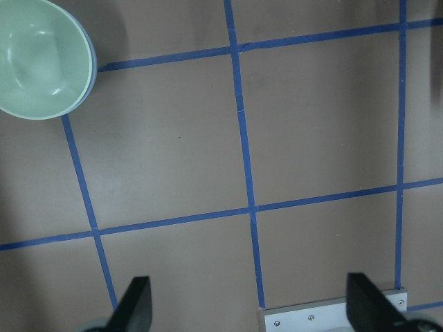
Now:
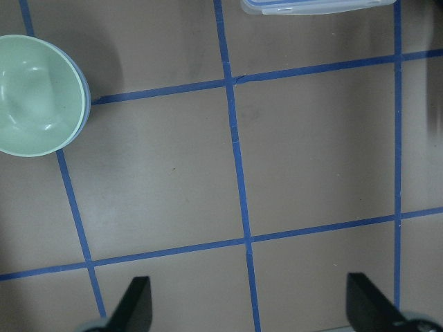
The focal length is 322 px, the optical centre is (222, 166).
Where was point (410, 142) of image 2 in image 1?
[413, 111]
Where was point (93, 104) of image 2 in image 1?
[99, 71]
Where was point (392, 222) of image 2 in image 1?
[394, 192]
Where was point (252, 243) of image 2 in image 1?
[257, 213]
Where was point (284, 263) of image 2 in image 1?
[288, 233]
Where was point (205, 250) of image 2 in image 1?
[210, 219]
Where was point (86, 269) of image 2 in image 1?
[92, 238]
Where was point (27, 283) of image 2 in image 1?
[35, 252]
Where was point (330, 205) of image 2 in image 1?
[333, 175]
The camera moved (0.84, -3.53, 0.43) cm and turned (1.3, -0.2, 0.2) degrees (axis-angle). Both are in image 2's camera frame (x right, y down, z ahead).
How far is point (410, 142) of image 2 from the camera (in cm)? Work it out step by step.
Match in image 1: (413, 111)
Lens distortion: small
Corrected for the turn = (413, 111) rotated by (-1.3, 0.2, -0.2) degrees = (414, 118)
Shift in y = 118 - 142 = -24 px
Pixels from centre = 118 - 166 = -48 px
Depth = (focal length * move down - pixels from centre * move ahead) / shift = (322 * (-3.53) - (-48) * 0.43) / (-24) = (-1136.66 - (-20.64)) / (-24) = -1116.02 / (-24) = 46.5 cm
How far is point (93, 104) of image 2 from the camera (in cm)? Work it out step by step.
Match in image 1: (99, 71)
Lens distortion: small
Corrected for the turn = (99, 71) rotated by (-1.3, 0.2, -0.2) degrees = (101, 79)
Shift in y = 79 - 104 = -25 px
Pixels from centre = 79 - 166 = -87 px
Depth = (focal length * move down - pixels from centre * move ahead) / shift = (322 * (-3.53) - (-87) * 0.43) / (-25) = (-1136.66 - (-37.41)) / (-25) = -1099.25 / (-25) = 44.0 cm
